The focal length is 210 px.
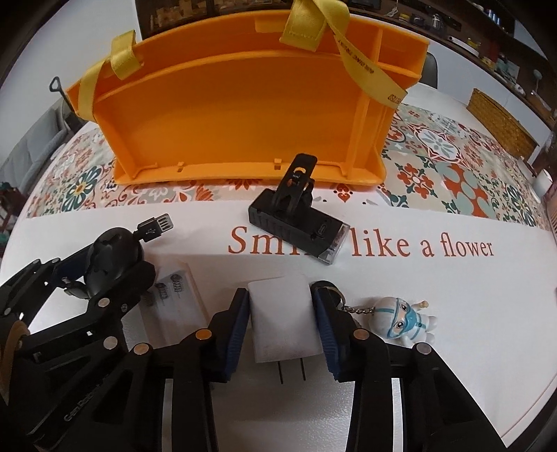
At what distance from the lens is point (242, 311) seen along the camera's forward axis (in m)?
0.10

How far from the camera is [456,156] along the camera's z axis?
0.758 feet

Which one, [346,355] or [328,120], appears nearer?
[346,355]

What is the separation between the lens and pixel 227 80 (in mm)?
111

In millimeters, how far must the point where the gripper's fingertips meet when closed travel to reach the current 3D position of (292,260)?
33

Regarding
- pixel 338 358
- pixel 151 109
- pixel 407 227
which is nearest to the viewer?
pixel 338 358

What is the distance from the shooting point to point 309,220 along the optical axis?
0.469 feet

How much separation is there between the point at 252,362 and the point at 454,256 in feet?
0.62

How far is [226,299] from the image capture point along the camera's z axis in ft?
0.46

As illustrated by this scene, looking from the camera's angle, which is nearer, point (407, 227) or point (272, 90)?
point (272, 90)

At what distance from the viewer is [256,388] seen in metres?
0.11

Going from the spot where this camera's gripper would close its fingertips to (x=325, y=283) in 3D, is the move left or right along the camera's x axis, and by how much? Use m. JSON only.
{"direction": "right", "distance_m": 0.028}

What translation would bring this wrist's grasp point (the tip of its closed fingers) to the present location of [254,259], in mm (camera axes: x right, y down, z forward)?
(-21, -22, 25)

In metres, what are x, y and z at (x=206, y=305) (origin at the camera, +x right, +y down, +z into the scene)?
(-0.052, 0.045, 0.137)

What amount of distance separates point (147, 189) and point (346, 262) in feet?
0.70

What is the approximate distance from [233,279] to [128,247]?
76mm

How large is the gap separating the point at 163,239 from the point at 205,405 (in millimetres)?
151

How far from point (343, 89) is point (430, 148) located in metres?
0.22

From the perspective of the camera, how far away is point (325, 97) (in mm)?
122

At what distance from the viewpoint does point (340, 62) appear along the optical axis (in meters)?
0.09

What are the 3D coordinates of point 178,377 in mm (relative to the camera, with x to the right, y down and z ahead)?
(-33, 45, 53)

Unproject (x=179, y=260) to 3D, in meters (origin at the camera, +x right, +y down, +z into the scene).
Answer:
(-0.072, 0.015, 0.139)

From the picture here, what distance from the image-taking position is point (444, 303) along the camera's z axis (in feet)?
0.43

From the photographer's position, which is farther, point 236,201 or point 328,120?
point 236,201

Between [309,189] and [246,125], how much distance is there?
72mm

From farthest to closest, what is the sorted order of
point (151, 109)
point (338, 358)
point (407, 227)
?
point (407, 227) → point (151, 109) → point (338, 358)

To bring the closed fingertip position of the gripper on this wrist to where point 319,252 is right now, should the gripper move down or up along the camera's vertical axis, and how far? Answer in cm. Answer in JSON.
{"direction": "up", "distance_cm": 2.8}
